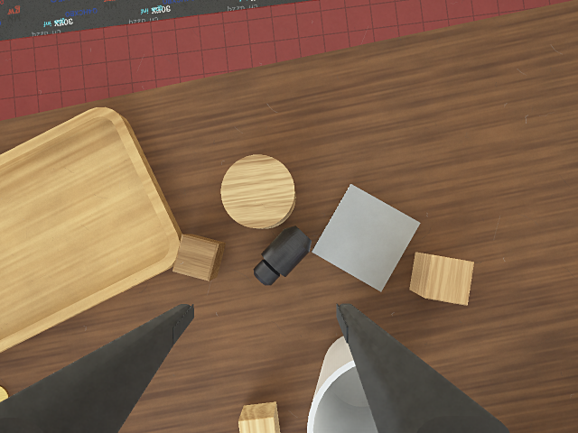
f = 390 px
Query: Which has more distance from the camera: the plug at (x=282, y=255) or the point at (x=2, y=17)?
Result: The point at (x=2, y=17)
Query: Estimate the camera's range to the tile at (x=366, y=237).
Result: Roughly 28.1 cm
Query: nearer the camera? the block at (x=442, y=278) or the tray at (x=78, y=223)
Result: The block
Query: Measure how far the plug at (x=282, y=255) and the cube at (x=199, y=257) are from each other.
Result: Roughly 5.6 cm
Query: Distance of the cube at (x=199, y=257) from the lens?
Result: Roughly 26.5 cm
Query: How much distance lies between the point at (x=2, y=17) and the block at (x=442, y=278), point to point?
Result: Roughly 120.4 cm
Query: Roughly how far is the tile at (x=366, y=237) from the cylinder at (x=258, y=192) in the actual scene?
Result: Roughly 8.5 cm
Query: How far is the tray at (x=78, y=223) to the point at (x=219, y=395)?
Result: Roughly 16.5 cm
